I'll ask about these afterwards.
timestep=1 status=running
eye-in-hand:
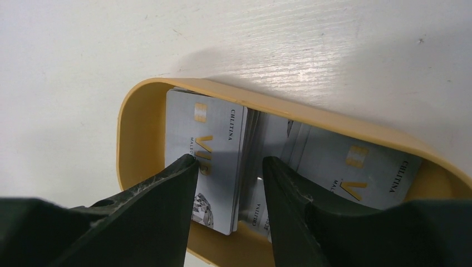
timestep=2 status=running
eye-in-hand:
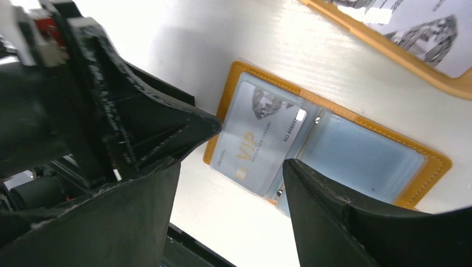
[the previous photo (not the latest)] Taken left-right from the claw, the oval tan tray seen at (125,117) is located 3 in to the left.
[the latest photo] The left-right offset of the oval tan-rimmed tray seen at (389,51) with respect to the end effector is 4 in to the right.
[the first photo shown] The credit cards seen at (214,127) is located 1 in from the end effector's fingertips.
